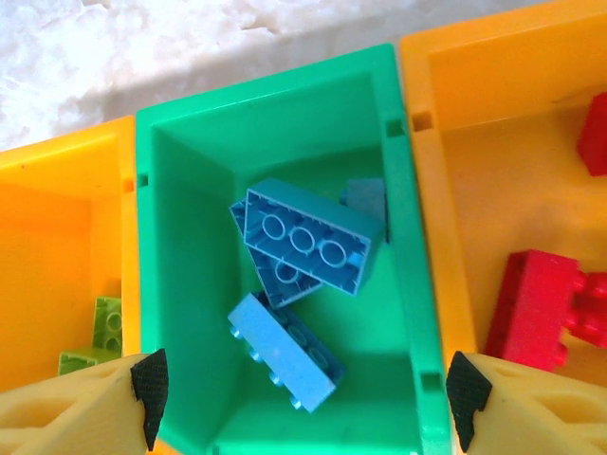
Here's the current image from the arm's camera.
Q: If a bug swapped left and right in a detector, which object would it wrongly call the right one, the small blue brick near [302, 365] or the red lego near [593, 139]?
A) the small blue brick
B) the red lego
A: A)
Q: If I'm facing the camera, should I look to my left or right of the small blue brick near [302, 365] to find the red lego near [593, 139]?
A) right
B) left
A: B)
